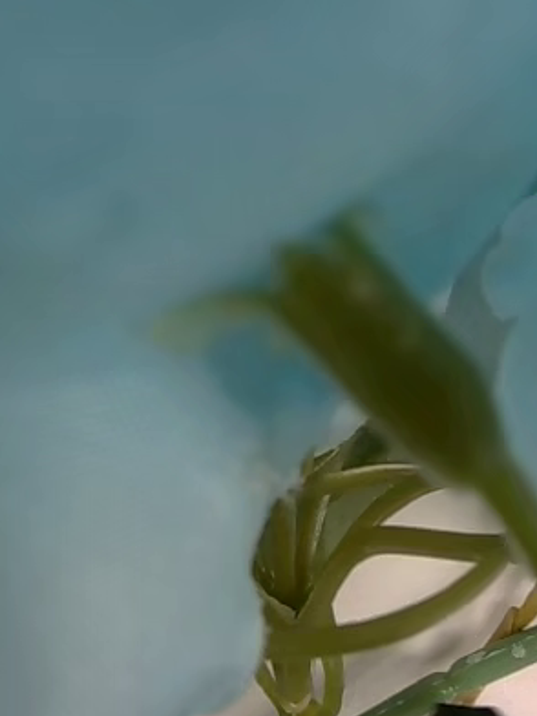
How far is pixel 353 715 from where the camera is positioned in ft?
0.438

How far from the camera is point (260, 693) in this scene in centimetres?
12.9

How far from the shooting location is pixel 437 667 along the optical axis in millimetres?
132

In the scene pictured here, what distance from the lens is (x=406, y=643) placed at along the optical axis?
129 millimetres

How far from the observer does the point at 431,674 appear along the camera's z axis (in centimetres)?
12.9
